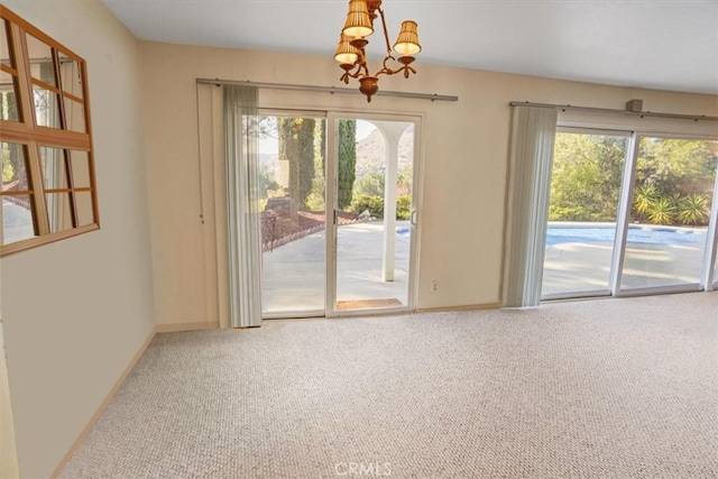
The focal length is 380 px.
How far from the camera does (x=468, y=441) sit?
2002 mm

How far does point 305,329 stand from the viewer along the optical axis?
11.3 ft

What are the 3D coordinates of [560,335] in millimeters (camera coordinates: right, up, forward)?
(1788, -856, 3377)

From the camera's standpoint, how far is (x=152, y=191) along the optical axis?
3170 mm

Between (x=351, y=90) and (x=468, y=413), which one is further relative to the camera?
(x=351, y=90)

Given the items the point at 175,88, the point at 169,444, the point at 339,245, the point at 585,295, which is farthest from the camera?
the point at 585,295

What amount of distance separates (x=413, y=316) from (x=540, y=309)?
4.64ft

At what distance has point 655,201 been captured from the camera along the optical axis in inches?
178

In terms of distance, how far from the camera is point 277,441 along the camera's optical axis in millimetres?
1976

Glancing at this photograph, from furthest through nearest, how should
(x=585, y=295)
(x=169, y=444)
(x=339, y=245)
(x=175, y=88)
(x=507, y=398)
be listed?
(x=585, y=295), (x=339, y=245), (x=175, y=88), (x=507, y=398), (x=169, y=444)

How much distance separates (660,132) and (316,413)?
484 centimetres

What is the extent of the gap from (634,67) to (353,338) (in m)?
3.50

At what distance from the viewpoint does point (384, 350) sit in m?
3.05

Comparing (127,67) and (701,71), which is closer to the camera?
(127,67)

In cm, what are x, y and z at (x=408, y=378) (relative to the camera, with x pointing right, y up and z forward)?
(34, -96, 262)

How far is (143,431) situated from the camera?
2.04 metres

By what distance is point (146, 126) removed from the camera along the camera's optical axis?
3078 millimetres

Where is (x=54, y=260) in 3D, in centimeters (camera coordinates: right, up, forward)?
(-138, -10, 173)

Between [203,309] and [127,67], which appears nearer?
[127,67]

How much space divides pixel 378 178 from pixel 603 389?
251cm

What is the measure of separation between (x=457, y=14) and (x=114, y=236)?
262 cm

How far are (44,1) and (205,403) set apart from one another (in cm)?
219

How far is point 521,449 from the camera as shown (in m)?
1.95
